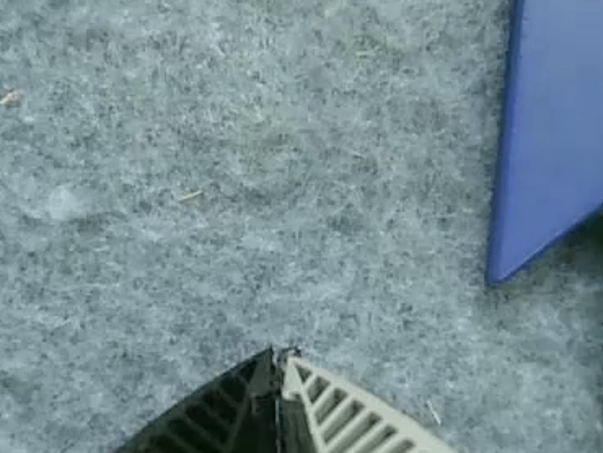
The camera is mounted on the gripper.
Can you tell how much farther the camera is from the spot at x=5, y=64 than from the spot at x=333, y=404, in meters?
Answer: 0.036 metres
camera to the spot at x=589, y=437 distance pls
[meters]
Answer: 0.125 metres
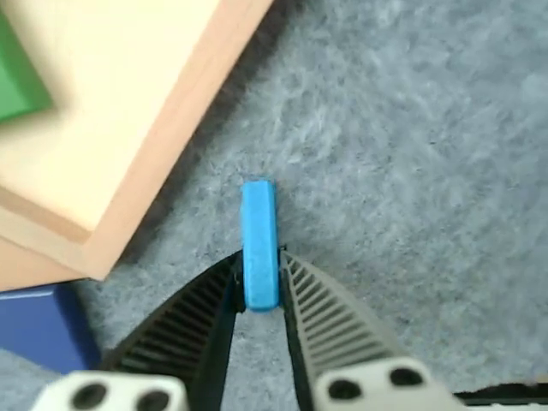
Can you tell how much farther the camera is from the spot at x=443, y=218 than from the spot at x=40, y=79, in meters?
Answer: 0.022 metres
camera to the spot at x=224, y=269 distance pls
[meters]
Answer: 0.115 metres
